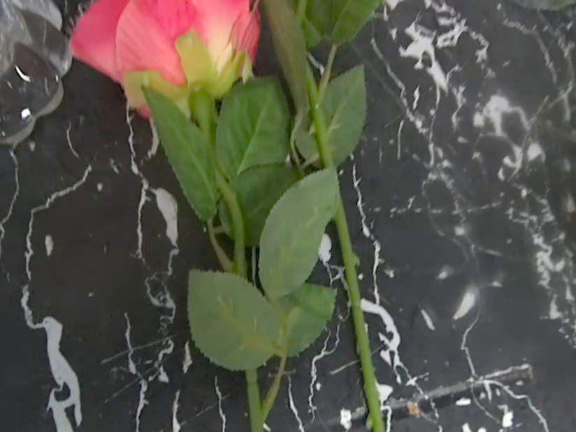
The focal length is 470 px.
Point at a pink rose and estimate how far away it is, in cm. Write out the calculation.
Position in the image: (167, 32)
Endpoints: (77, 24), (258, 24)
Size in pixels = 258 - 77 = 181 px
Actual size ≈ 7.7 cm
Depth = focal length · actual size / size in pixels = 470 · 7.7 / 181 = 20.0 cm
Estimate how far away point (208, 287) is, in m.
0.18
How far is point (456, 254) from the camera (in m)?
0.24
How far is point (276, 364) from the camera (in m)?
0.21
